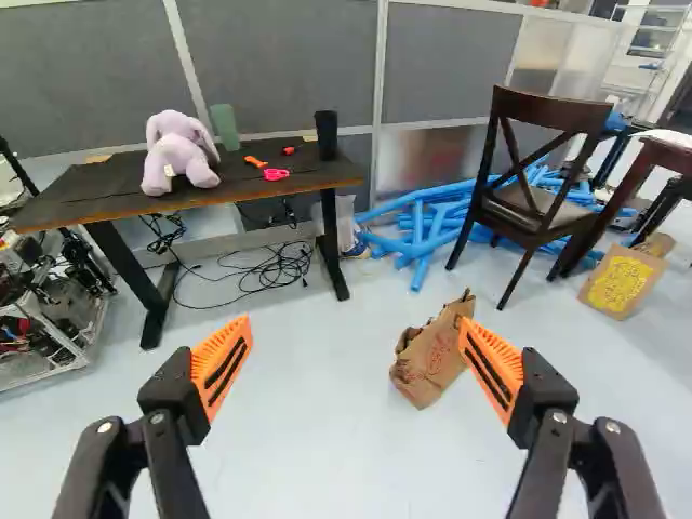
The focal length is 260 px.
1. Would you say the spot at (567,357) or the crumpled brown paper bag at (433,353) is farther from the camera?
spot at (567,357)
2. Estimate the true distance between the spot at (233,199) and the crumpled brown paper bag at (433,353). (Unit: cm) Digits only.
84.5
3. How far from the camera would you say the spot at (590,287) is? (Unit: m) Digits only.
1.327
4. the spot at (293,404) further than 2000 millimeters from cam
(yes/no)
no
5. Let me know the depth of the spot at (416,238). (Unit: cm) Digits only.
154.6
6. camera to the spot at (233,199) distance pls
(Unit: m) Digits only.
0.833
